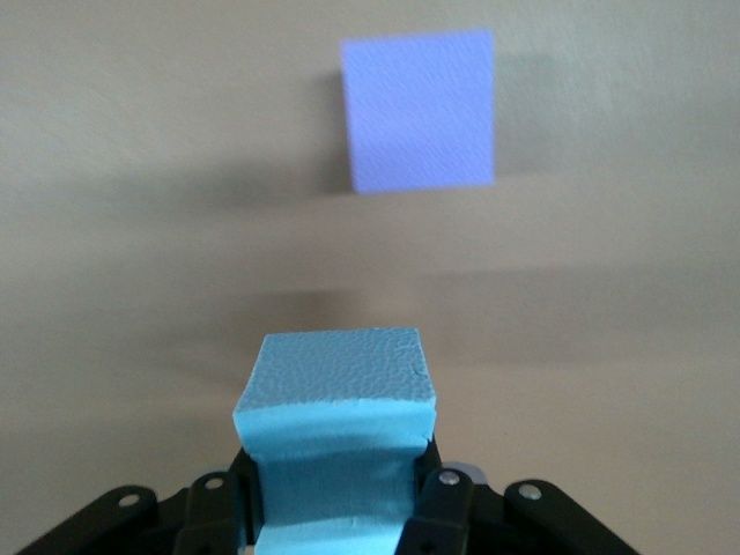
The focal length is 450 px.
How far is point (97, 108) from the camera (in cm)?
23.7
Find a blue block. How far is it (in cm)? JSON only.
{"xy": [417, 89], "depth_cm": 17.1}
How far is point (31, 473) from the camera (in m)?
0.317
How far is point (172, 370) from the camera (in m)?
0.286
